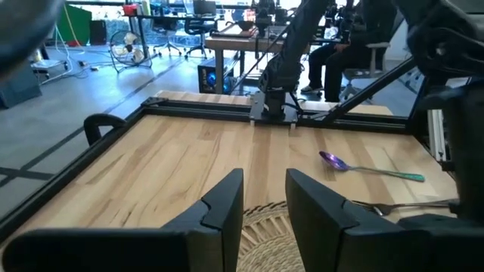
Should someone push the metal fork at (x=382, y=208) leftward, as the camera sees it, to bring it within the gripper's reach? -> yes
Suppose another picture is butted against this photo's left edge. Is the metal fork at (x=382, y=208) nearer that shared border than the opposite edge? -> no
